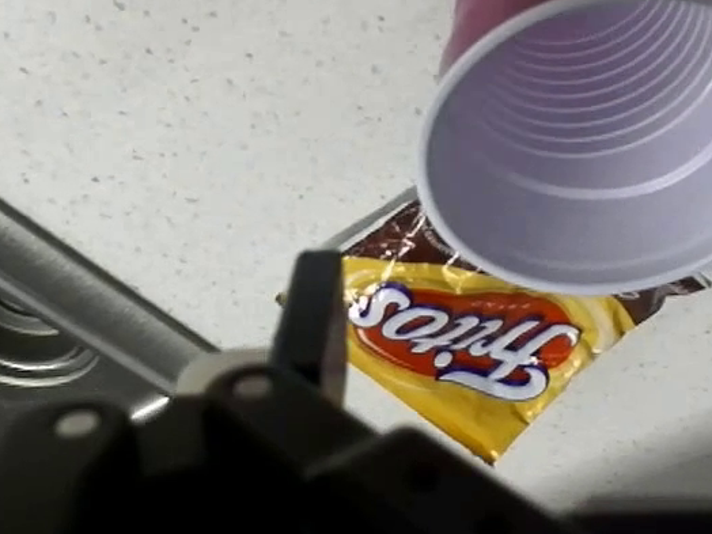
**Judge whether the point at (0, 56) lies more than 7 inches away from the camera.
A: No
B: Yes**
B

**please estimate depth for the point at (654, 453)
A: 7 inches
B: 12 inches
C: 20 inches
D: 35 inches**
C

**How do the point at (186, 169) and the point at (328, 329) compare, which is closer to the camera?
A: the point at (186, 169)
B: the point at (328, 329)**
B

